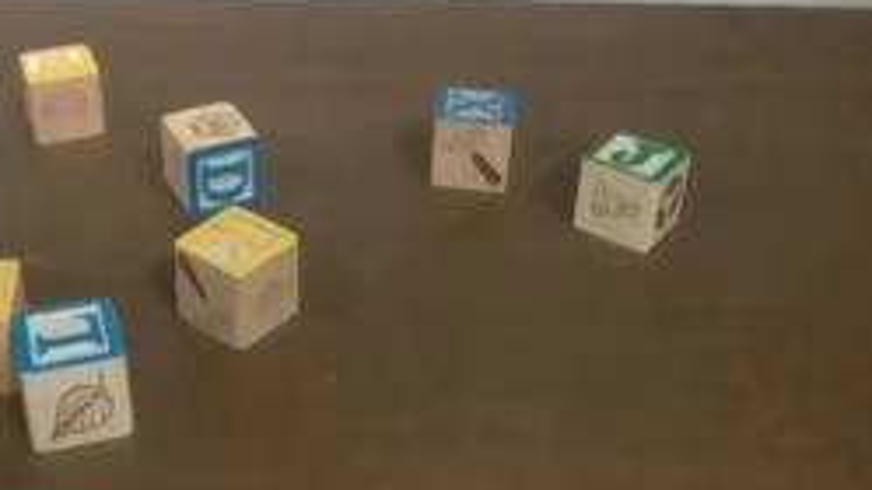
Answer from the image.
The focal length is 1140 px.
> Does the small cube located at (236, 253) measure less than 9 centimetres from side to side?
Yes.
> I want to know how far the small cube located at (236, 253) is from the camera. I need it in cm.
In this image, the depth of the small cube located at (236, 253) is roughly 36.7 centimetres.
